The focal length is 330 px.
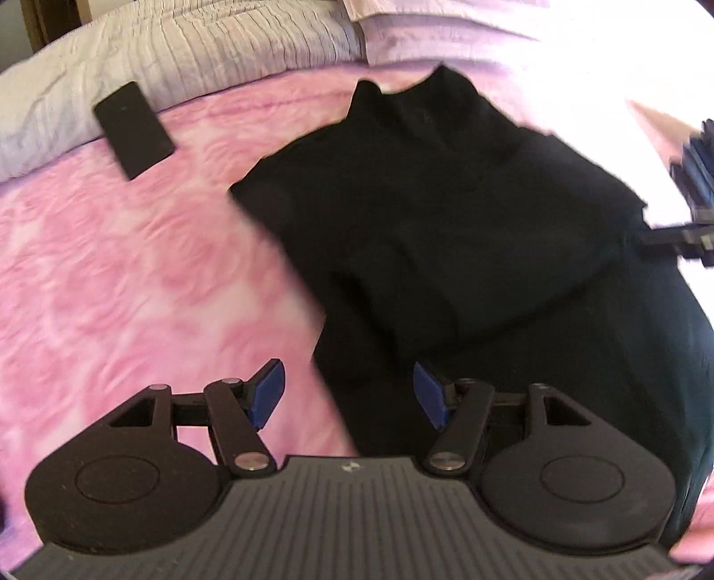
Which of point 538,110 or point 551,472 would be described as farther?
point 538,110

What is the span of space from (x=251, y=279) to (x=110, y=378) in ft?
0.471

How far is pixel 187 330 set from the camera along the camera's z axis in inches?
9.11

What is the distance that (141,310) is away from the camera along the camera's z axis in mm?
235

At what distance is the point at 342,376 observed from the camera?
8.96 inches

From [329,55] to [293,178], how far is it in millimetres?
329

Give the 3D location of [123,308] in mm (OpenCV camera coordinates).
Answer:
(-196, 12, 233)

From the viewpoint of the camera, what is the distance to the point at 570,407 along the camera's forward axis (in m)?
0.079

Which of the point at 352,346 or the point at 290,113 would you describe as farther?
the point at 290,113

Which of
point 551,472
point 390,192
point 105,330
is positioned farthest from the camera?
point 390,192

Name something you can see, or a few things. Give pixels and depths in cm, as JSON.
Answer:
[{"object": "grey pillow", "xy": [178, 58], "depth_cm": 34.9}, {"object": "black collared garment", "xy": [446, 214], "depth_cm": 30.5}, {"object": "pink bedspread", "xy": [134, 276], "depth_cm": 25.0}]

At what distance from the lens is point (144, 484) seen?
4.7cm

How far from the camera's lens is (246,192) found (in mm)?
298

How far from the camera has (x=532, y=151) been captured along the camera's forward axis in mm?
358

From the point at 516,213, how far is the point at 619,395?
0.697 ft

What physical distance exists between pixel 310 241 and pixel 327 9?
1.522 feet

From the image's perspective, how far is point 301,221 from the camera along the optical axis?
0.918 ft

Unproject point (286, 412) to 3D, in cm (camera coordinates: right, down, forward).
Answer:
(-4.7, 8.1, 21.7)
